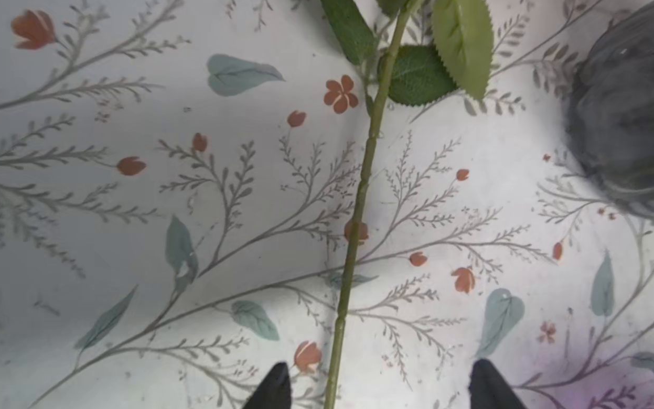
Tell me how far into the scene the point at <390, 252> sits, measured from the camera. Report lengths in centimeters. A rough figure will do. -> 16 cm
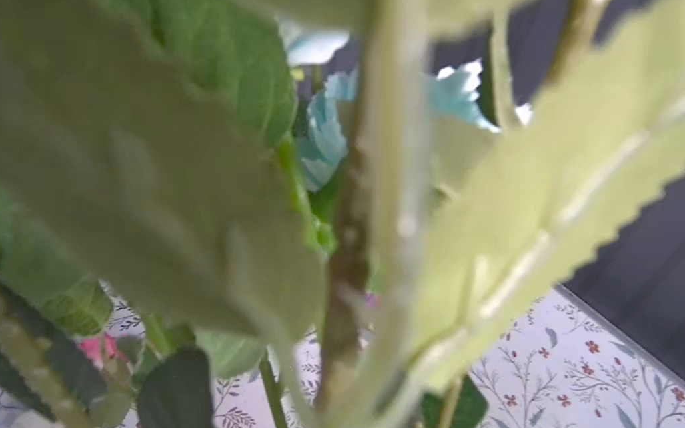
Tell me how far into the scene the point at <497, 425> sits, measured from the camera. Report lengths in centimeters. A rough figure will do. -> 48 cm
